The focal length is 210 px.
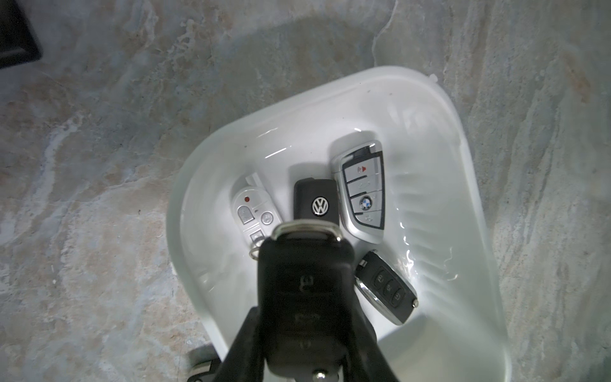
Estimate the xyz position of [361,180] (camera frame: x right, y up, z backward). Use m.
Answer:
(0.044, 0.009, -0.158)

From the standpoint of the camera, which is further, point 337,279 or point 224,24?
point 224,24

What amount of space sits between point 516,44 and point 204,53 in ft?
0.866

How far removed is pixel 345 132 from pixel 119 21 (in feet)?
0.527

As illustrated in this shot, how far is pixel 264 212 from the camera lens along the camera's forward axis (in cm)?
15.3

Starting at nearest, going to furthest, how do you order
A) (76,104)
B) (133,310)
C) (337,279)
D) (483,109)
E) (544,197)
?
(337,279) → (76,104) → (133,310) → (483,109) → (544,197)

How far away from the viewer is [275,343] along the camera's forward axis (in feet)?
0.244

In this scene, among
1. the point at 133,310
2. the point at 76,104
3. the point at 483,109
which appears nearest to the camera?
the point at 76,104

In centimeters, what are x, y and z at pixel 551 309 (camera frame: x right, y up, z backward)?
(29.5, -12.8, -25.2)

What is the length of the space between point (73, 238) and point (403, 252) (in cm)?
25.2

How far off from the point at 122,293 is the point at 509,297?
1.213 feet

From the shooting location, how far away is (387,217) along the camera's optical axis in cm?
18.5

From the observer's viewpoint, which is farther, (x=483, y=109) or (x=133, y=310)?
(x=483, y=109)

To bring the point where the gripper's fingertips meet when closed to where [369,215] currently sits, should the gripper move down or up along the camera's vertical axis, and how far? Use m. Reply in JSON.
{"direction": "up", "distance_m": 0.035}

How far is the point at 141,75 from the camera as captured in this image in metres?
0.139

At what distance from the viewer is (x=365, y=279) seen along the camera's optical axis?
0.165 m

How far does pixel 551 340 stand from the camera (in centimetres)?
25.9

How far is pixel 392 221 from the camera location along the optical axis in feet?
0.615

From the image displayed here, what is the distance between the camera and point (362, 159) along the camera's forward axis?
0.158 meters

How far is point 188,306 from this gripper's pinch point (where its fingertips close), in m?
0.116

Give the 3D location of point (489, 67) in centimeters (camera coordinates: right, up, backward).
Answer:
(16.6, 10.4, -18.9)

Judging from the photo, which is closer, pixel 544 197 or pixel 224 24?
pixel 224 24

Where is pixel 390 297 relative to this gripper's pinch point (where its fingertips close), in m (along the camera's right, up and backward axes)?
(0.071, -0.027, -0.077)

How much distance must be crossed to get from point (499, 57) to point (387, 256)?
0.192 meters

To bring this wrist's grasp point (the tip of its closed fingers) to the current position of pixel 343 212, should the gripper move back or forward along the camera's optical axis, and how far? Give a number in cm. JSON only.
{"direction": "forward", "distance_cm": 6.6}

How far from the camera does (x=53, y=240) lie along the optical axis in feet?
0.461

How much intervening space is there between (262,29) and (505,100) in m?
0.222
